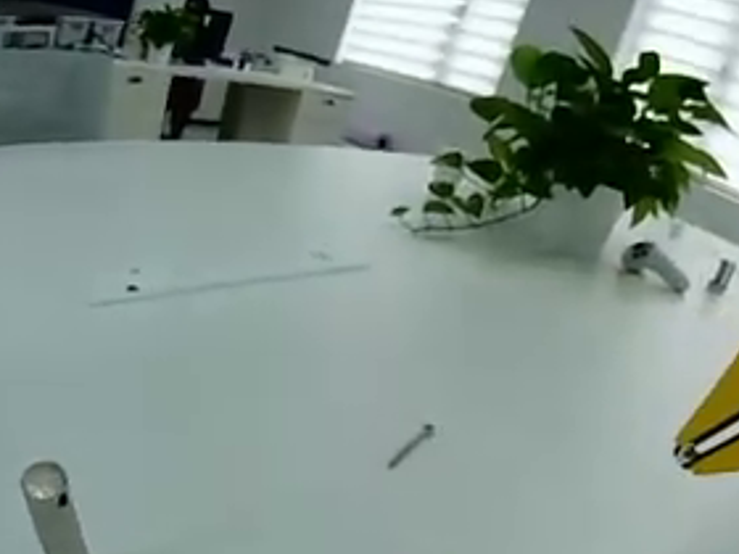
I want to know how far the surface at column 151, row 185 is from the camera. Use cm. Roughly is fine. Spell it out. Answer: seventy-two centimetres
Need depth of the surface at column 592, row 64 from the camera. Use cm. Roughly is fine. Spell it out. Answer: eighty centimetres
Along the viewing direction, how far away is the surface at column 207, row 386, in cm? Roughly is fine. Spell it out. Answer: thirty-five centimetres
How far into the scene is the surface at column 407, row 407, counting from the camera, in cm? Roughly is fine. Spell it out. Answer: thirty-seven centimetres
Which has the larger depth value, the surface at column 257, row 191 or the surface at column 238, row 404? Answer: the surface at column 257, row 191
